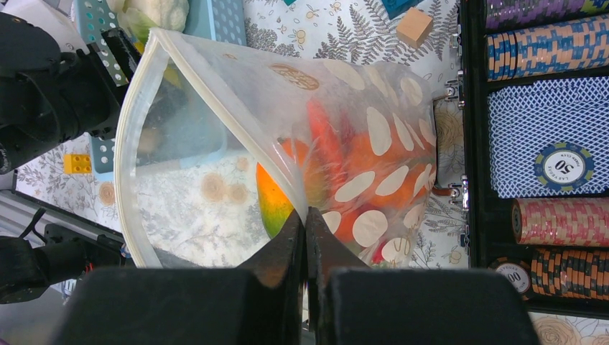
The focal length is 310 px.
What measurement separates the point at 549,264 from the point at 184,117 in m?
0.299

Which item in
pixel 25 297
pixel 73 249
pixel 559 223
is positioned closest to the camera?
pixel 559 223

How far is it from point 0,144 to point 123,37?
0.141m

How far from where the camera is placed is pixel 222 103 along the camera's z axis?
11.9 cm

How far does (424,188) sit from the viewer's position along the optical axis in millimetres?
263

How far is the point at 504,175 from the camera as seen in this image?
27.4cm

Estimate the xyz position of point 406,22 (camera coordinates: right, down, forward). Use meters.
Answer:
(0.097, -0.152, 0.305)

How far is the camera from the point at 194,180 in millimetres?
196

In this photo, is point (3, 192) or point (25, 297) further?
point (3, 192)

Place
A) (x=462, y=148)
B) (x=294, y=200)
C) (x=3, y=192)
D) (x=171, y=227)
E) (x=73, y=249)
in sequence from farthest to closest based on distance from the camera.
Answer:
(x=3, y=192) > (x=73, y=249) > (x=462, y=148) > (x=171, y=227) > (x=294, y=200)

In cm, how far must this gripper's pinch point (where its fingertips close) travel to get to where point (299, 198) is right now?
2.6

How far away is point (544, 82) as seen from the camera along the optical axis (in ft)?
0.860

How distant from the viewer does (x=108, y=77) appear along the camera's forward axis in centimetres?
29.8

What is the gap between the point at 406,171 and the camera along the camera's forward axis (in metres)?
0.228

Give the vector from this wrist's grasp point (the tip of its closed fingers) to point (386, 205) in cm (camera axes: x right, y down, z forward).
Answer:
(5.3, 0.1, 5.9)

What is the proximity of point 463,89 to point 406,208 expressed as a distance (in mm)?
127

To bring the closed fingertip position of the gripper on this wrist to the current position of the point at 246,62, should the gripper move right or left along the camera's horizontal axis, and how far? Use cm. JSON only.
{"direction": "left", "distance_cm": 2.8}

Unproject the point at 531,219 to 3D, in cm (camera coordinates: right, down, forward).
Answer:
(18.3, 3.6, 25.2)

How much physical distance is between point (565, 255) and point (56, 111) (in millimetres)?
430

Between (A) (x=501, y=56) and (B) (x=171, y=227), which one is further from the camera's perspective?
(A) (x=501, y=56)

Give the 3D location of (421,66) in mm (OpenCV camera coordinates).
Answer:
(120, -115, 323)

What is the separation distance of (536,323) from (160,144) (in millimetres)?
360

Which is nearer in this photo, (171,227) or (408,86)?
(171,227)

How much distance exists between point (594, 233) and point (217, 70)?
0.963 feet

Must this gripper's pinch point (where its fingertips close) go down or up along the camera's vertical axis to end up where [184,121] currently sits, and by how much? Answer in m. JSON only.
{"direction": "up", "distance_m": 0.049}

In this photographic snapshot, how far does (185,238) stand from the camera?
20.3cm

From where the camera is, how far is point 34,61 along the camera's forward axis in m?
0.211
